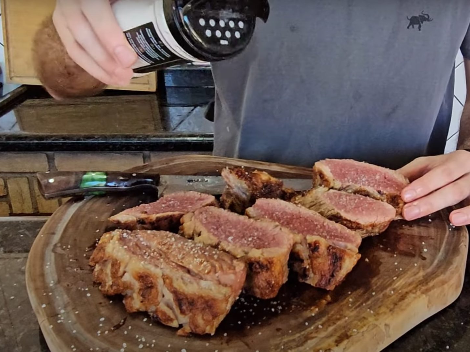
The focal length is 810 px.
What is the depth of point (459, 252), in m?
0.729
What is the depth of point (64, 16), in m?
0.661
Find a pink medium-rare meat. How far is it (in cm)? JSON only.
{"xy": [168, 277], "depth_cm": 65.6}
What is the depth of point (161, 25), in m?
0.635
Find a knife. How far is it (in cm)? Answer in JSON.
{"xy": [135, 182], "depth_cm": 80.1}
